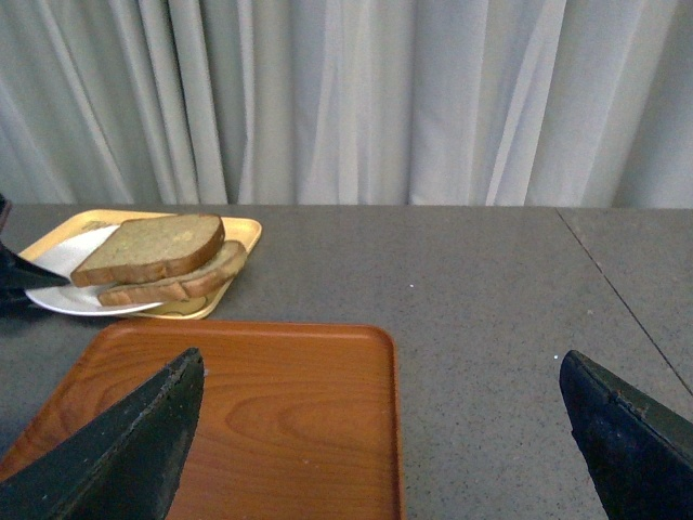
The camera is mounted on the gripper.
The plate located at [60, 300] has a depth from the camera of 46.5 centimetres.
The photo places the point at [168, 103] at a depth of 61.5 centimetres.
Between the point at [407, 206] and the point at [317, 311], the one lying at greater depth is the point at [407, 206].
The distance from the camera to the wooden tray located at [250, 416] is 36.3 centimetres.
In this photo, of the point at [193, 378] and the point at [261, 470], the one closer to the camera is the point at [193, 378].
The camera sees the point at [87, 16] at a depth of 58.3 centimetres.
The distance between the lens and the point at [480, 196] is 67.6 centimetres.
